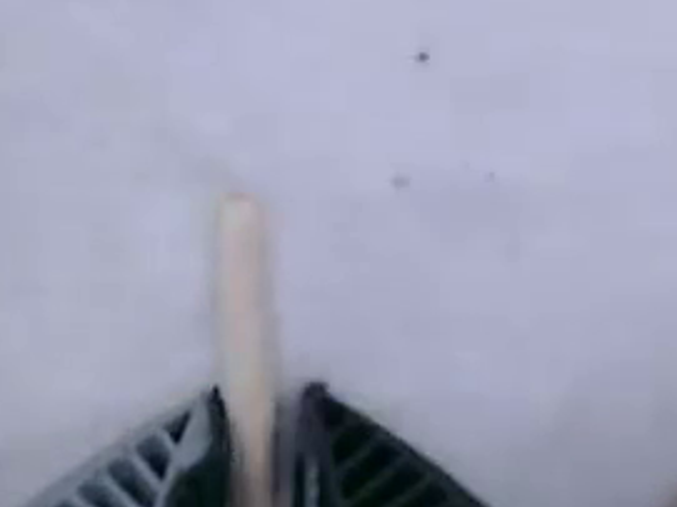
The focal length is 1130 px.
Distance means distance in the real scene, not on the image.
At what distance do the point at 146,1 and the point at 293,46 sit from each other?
0.016 meters

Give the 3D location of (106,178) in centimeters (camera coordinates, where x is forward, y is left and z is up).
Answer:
(12.3, 2.6, 0.8)

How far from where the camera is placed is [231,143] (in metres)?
0.121

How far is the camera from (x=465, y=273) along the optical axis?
12.7 cm

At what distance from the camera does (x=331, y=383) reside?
0.132 meters

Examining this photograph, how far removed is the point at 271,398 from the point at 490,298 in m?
0.028

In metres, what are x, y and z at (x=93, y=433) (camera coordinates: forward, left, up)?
(0.134, 0.029, -0.021)

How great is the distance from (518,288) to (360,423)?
2.4cm

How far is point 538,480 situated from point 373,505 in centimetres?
3.2

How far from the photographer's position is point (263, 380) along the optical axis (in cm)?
13.1

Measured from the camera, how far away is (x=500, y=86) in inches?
4.70

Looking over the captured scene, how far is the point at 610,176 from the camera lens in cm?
12.3

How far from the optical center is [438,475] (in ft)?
0.375

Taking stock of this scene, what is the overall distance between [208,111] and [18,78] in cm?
2.0

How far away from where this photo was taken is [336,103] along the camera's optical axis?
0.394 feet

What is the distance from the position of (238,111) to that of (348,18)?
0.050ft

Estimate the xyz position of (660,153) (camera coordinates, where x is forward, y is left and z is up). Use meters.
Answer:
(0.122, -0.034, 0.011)

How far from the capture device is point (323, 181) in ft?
0.404
